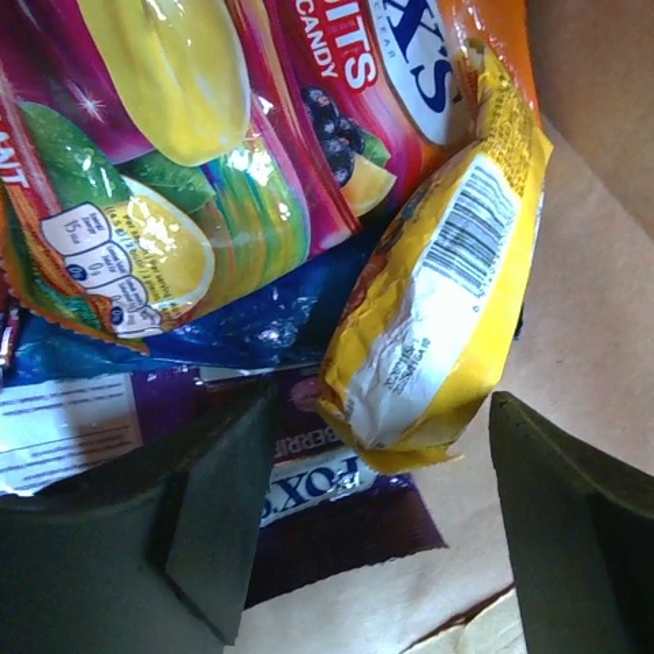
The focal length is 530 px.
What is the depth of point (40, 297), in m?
0.112
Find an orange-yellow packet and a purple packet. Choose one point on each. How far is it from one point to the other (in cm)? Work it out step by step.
Orange-yellow packet: pixel (435, 292), depth ~ 13.4 cm
Purple packet: pixel (334, 506), depth ~ 16.1 cm
Offset across the image ~ 6.9 cm
Depth offset = 16.1 - 13.4 = 2.7 cm
Straight-line distance = sqrt(offset across the image**2 + depth offset**2) = sqrt(6.9**2 + 2.7**2) = 7.4 cm
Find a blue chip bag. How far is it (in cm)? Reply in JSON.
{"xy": [252, 329], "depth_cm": 14.6}
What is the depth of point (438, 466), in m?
0.183
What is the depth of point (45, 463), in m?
0.127
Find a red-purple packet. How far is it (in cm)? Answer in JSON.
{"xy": [184, 164], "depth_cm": 11.6}
